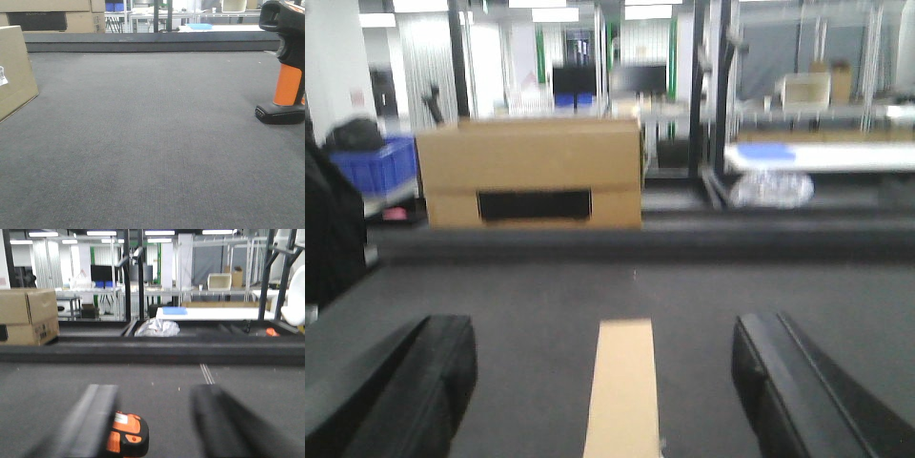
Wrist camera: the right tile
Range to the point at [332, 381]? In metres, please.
about 0.075 metres

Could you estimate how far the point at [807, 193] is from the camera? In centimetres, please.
about 170.7 centimetres

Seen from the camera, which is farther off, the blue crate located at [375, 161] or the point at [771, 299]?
the blue crate located at [375, 161]

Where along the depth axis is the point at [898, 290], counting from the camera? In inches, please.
about 34.3 inches

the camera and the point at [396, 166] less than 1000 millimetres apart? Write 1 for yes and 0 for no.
0

